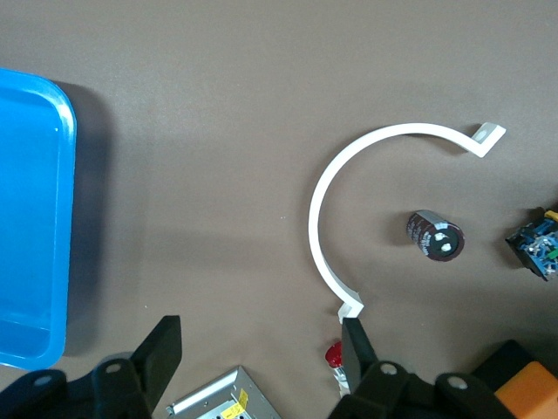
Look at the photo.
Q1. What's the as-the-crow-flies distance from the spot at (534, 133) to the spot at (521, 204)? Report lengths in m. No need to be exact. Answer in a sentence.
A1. As the crow flies, the spot at (534, 133) to the spot at (521, 204) is 0.06m.

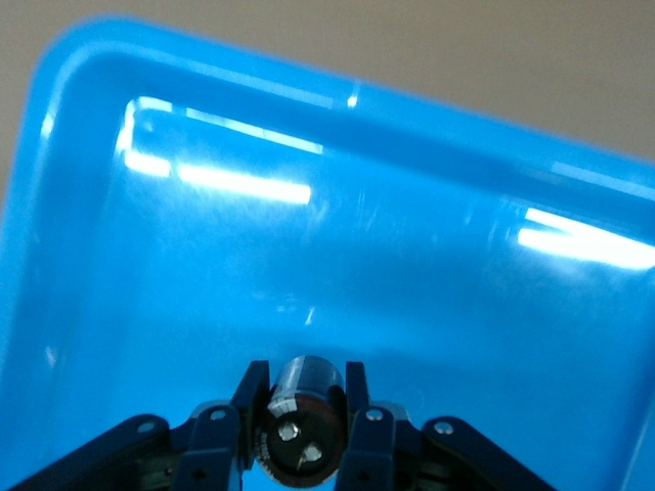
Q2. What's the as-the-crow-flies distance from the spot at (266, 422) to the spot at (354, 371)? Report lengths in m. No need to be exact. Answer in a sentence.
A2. As the crow flies, the spot at (266, 422) to the spot at (354, 371) is 0.04m.

